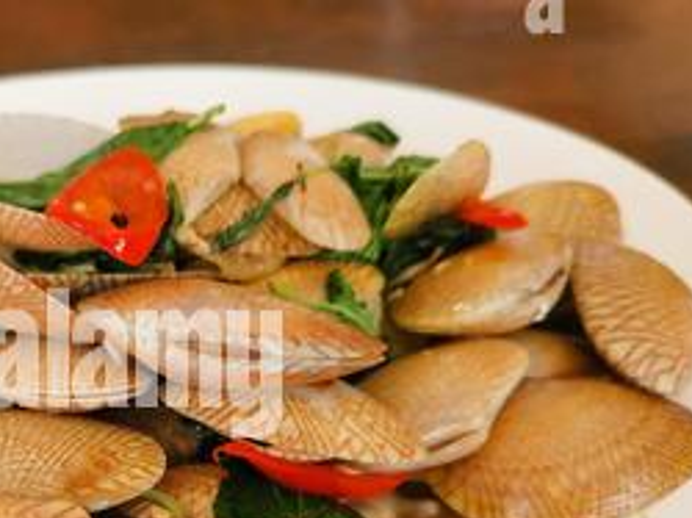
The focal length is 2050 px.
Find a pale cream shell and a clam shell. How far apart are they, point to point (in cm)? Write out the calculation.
Pale cream shell: pixel (574, 458), depth: about 34.0 cm
Clam shell: pixel (225, 333), depth: about 32.7 cm
Offset in the image plane: about 6.2 cm
Depth offset = 34.0 - 32.7 = 1.3 cm
Total distance = sqrt(offset in the image plane^2 + depth offset^2) = sqrt(6.2^2 + 1.3^2) = 6.3 cm
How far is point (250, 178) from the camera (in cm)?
36.3
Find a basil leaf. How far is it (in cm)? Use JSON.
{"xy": [62, 175], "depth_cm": 37.5}
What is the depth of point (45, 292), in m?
0.34
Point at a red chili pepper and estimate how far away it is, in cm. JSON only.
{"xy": [314, 475], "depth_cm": 33.8}
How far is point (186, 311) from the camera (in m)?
0.33
